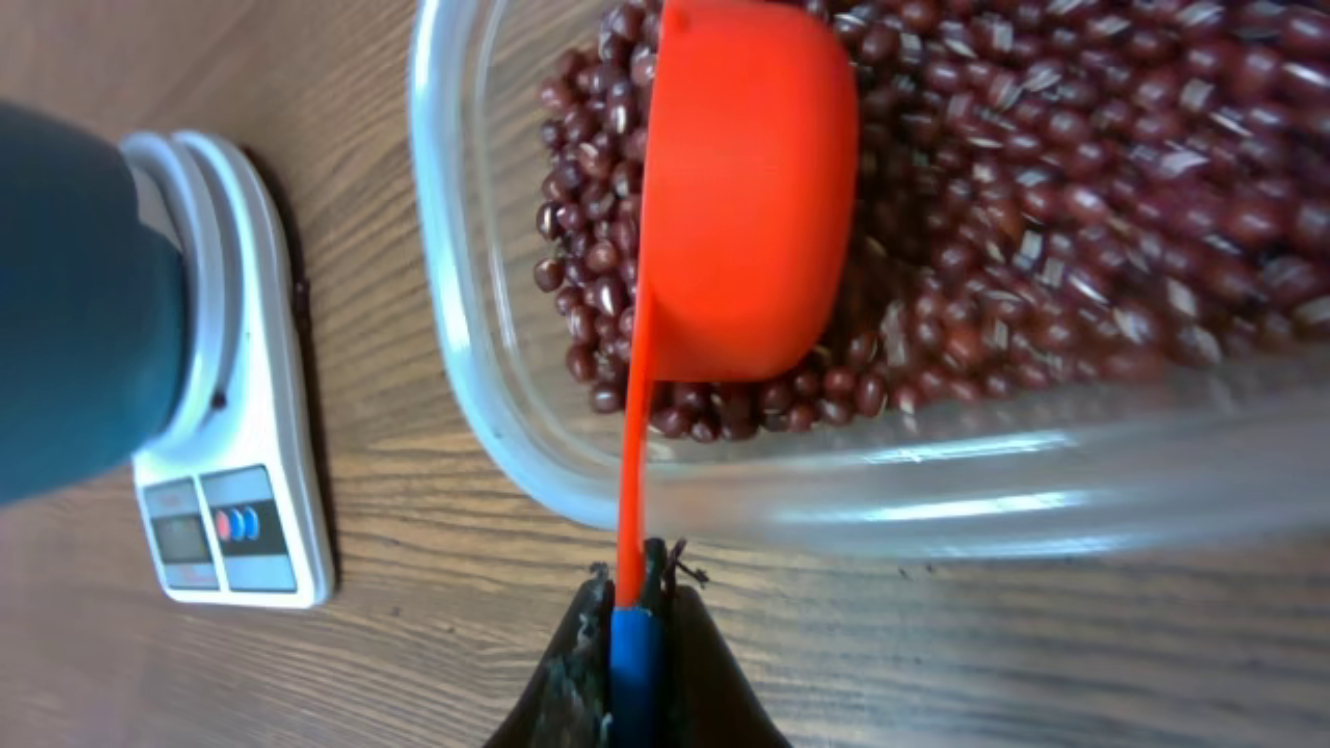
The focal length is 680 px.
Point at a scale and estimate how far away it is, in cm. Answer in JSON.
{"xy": [223, 468], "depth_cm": 29.7}
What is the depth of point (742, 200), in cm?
9.5
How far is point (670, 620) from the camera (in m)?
0.079
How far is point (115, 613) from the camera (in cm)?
44.8
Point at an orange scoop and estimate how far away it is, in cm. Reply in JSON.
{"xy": [755, 111], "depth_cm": 9.5}
